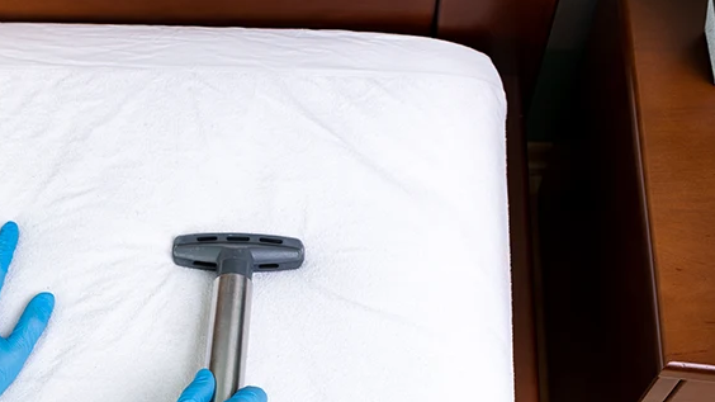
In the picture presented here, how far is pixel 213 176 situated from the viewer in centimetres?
79

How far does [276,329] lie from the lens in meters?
0.73

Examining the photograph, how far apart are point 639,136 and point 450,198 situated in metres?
0.21

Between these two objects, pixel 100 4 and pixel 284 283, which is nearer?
pixel 284 283

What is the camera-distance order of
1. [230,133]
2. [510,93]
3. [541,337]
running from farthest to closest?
[541,337] > [510,93] > [230,133]

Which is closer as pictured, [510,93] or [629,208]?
[629,208]

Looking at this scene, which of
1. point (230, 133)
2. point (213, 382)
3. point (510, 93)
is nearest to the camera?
point (213, 382)

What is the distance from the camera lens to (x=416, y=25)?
0.95 metres

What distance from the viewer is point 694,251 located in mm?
724

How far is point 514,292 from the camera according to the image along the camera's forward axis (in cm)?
90

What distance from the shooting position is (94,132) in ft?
2.68

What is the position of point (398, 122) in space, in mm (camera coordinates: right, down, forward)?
(45, -87, 825)

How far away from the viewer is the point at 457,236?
78cm

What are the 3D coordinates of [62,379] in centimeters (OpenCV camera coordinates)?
(-28, 17, 70)

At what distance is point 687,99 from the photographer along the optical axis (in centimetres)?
80

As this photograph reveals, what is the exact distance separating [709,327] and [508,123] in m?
0.39

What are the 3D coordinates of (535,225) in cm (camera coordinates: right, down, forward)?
(32, 4, 137)

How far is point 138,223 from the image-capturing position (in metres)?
0.77

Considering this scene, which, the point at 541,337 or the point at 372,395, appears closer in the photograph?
the point at 372,395

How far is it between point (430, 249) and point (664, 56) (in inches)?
13.5

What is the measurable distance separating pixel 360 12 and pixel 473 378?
47 centimetres

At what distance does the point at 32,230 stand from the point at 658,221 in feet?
2.09

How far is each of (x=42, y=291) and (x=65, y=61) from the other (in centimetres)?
28
